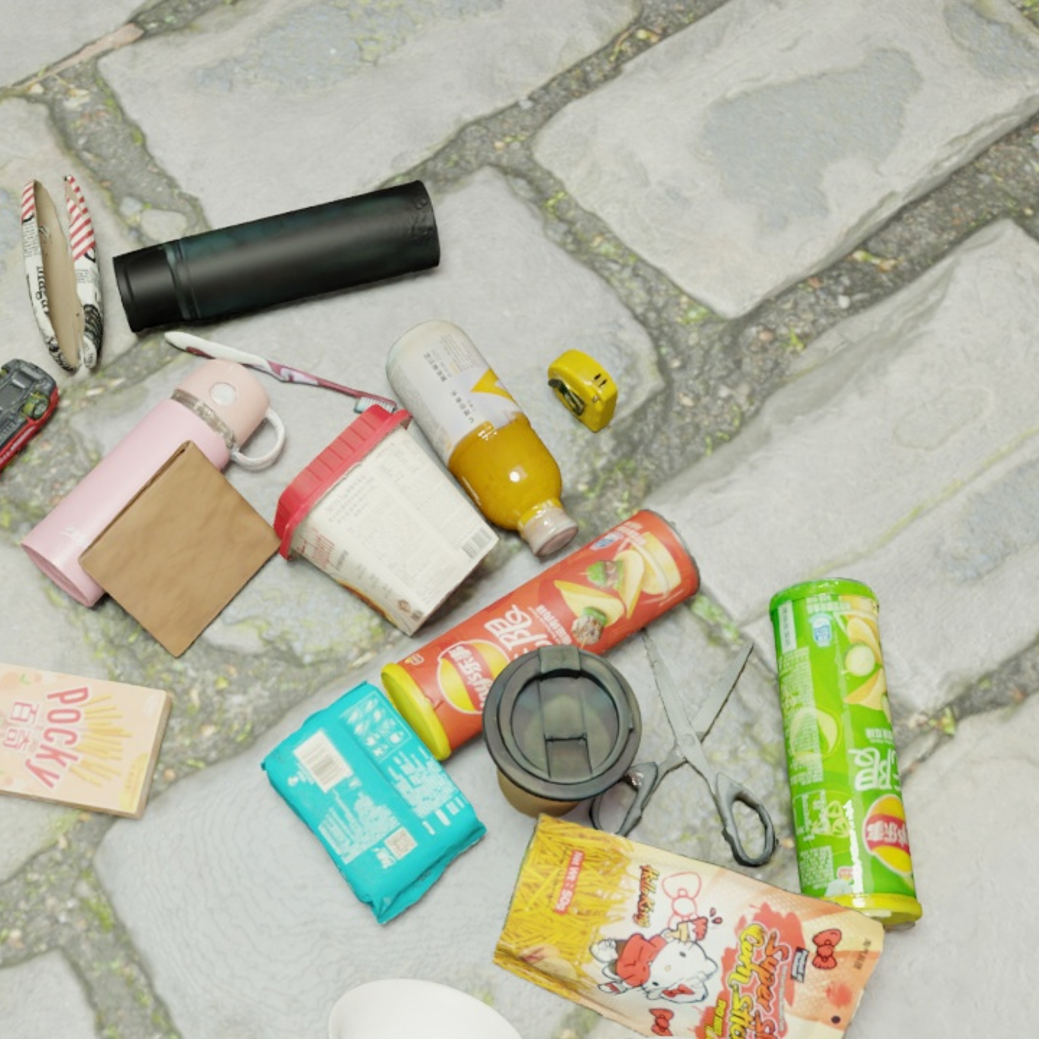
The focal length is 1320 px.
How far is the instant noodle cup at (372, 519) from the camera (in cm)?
89.8
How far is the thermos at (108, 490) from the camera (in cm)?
93.6
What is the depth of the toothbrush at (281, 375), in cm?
99.9
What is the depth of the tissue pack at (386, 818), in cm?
84.6
